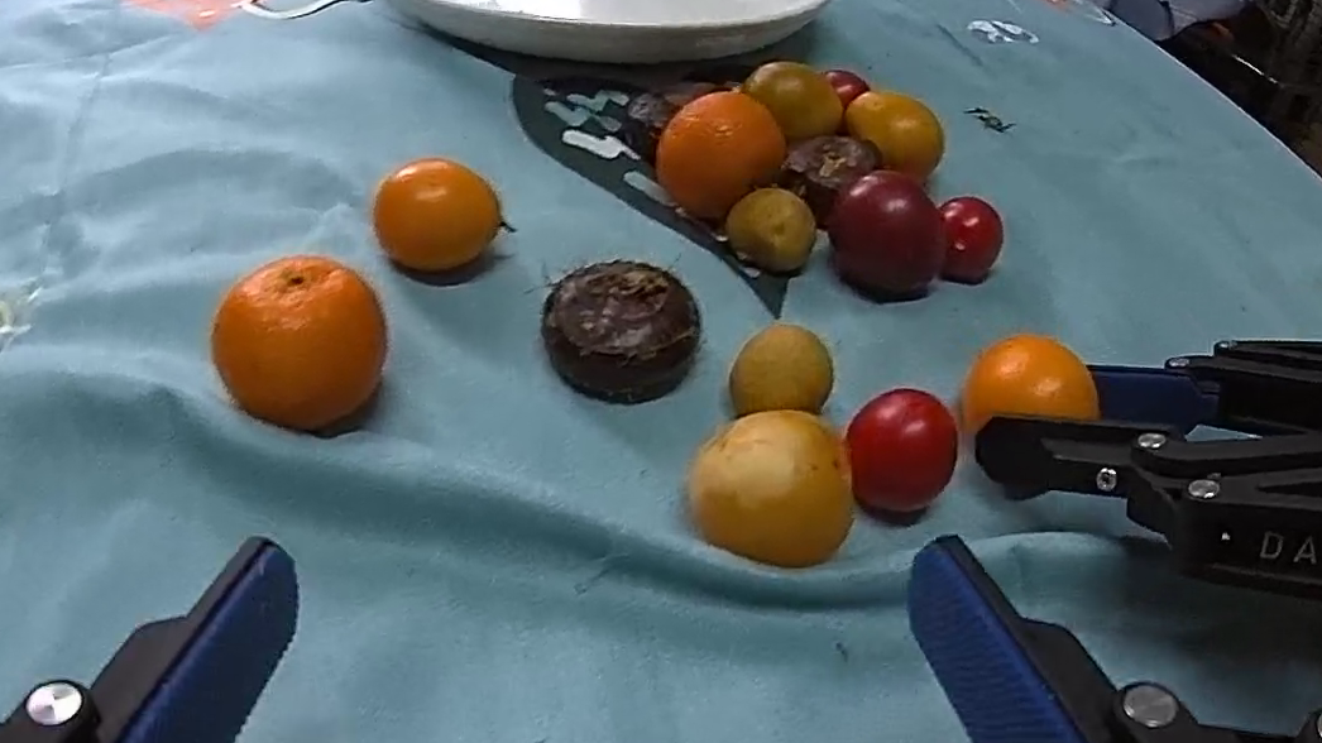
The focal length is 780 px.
If the large orange at 301,339 had to be moved to sit on the centre marker, should it go left or right? Answer in JSON.
Answer:
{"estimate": "right"}
Scanning the photo from the right edge inward, does the large orange at 301,339 show up earlier than the yellow fruit at 772,482? Answer in JSON.
Answer:
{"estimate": "no"}
